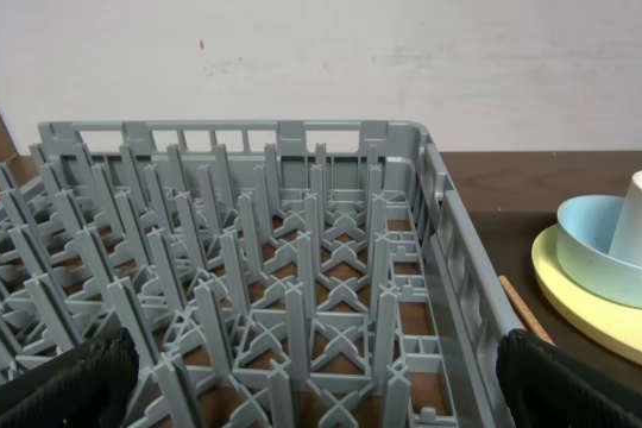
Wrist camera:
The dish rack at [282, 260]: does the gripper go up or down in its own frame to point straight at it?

Go down.

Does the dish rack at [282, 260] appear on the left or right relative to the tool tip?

For the dish rack, it's left.

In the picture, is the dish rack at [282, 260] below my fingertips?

No.

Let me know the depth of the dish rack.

Its depth is about 373 millimeters.

